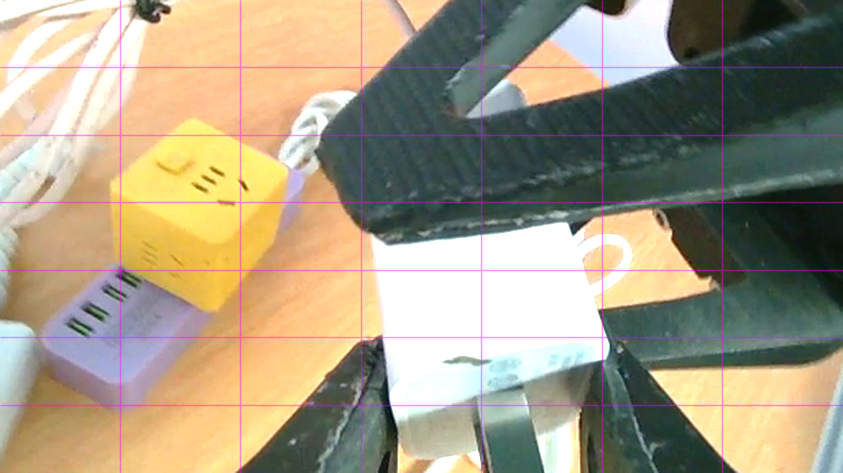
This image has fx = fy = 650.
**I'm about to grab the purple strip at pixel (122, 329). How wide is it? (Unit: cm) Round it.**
That'd be about 5 cm.

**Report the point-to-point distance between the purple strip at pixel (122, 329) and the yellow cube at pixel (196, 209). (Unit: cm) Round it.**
My estimate is 7 cm.

